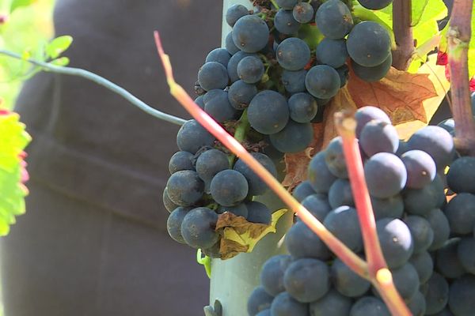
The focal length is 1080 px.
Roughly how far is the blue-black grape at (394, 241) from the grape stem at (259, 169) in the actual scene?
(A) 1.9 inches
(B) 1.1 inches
(A) 1.9 inches
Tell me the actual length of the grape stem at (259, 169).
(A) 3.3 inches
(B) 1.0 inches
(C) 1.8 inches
(A) 3.3 inches
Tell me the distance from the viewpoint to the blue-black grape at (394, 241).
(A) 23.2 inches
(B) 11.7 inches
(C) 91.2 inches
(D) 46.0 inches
(B) 11.7 inches
